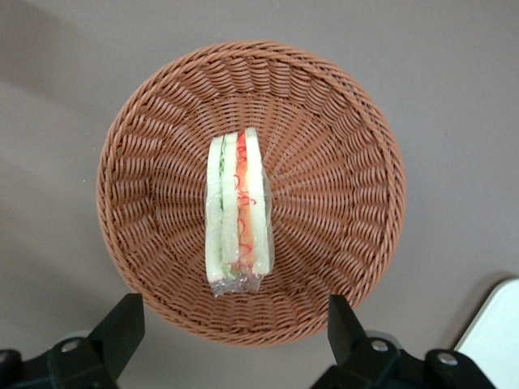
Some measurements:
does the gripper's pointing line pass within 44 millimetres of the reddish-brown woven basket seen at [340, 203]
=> no
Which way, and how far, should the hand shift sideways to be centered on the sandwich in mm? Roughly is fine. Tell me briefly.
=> About 6 millimetres left, I think.
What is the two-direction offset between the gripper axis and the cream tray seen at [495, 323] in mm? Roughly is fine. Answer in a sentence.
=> Translate 281 millimetres right and 122 millimetres down.
